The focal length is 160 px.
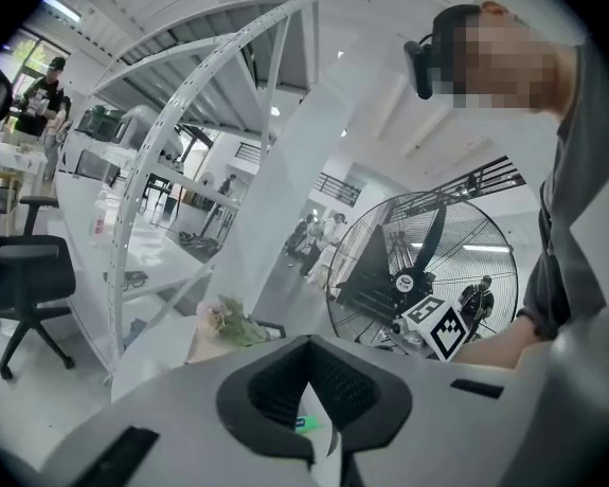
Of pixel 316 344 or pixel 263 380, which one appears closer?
pixel 263 380

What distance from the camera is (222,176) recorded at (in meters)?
5.225

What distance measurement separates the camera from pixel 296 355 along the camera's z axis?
81 mm

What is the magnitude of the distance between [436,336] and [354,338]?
65.3 cm

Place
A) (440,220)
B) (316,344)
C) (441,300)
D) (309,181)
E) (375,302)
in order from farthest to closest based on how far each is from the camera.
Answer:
1. (309,181)
2. (375,302)
3. (440,220)
4. (441,300)
5. (316,344)

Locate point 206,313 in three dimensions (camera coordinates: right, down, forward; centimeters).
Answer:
(-19.5, 13.7, 26.9)

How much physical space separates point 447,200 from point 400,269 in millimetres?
334

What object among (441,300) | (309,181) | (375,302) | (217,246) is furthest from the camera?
(217,246)

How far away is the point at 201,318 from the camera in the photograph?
266 mm

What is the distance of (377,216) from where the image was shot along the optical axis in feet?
2.333

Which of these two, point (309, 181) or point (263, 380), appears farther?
point (309, 181)

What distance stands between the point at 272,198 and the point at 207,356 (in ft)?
2.037

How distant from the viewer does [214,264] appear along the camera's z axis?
0.767 m

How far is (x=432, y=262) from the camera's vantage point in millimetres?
509

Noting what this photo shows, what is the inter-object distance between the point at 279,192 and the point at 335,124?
1.489 ft

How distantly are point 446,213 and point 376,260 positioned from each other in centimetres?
34.6

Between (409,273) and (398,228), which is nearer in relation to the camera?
(409,273)

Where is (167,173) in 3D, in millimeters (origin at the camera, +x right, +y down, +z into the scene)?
(-380, -203, 353)

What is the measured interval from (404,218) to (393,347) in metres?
0.572

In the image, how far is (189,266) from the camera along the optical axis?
0.767 m

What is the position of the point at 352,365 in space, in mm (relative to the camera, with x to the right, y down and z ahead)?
(22, 55, 59)

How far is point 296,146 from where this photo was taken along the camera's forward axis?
0.688 metres

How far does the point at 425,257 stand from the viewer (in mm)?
523
